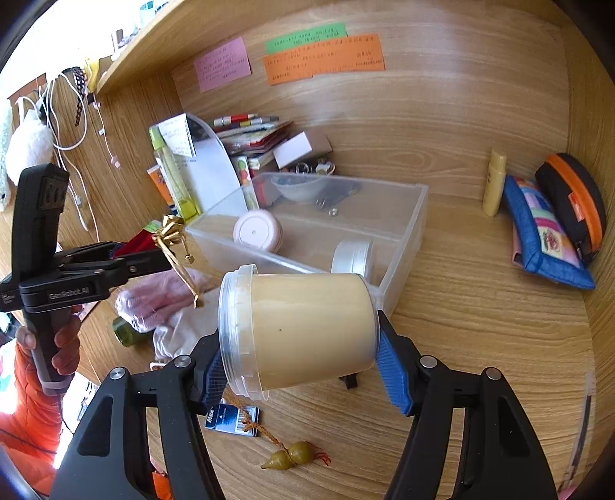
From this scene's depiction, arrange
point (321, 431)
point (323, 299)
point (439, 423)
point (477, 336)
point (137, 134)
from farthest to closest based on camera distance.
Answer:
1. point (137, 134)
2. point (477, 336)
3. point (321, 431)
4. point (323, 299)
5. point (439, 423)

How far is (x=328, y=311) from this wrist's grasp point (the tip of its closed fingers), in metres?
0.038

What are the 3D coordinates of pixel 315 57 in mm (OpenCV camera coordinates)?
(19, -320, 285)

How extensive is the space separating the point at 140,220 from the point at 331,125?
0.440m

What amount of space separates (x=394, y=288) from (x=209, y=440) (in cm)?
20.6

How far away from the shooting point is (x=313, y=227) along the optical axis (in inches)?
13.74

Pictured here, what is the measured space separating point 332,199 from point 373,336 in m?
0.255

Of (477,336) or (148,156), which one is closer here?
(477,336)

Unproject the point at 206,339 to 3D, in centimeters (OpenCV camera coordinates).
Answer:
(-4.0, 3.5, 8.9)

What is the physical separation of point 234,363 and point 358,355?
0.052 m

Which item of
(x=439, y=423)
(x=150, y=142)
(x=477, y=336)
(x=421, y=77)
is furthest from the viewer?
(x=150, y=142)

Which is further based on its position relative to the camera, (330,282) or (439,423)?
(330,282)

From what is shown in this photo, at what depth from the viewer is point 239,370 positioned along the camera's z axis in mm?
83

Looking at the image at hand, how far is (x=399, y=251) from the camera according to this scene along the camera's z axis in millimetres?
169

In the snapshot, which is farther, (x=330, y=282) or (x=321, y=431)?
(x=321, y=431)

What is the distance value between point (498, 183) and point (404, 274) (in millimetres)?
223

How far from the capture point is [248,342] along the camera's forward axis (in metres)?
0.083

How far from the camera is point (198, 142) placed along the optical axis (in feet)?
1.135

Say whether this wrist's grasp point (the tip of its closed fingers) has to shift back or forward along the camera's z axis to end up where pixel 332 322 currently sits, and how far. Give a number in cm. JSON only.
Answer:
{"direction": "back", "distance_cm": 3.6}

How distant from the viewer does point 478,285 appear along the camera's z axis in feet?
0.686

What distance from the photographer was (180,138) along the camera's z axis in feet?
0.990

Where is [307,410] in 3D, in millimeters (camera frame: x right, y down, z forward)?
(3, 126, 163)

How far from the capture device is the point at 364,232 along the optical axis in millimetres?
314

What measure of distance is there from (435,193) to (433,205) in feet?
0.122

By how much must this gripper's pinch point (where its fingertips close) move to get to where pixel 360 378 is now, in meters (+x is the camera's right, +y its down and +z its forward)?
(0.046, 0.066, 0.046)

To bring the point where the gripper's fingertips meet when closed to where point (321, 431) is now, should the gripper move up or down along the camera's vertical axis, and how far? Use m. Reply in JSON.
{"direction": "down", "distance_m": 0.100}

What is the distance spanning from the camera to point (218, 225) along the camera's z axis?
0.324 metres
